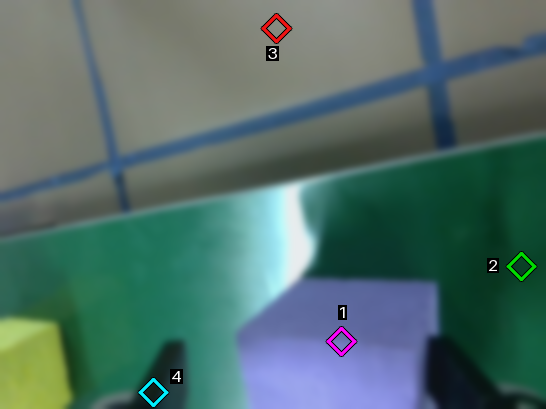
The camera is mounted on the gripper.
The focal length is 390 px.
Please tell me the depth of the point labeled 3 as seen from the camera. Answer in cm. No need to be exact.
24 cm
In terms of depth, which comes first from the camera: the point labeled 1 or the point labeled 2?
the point labeled 1
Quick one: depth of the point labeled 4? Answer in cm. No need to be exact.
11 cm
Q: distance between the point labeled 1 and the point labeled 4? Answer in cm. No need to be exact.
6 cm
